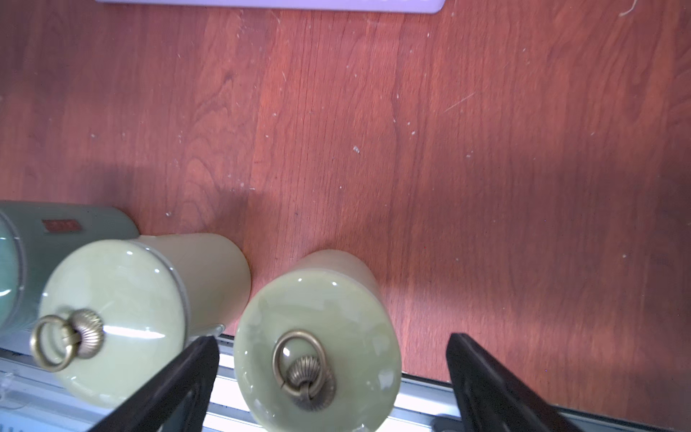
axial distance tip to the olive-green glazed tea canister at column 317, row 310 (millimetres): 11
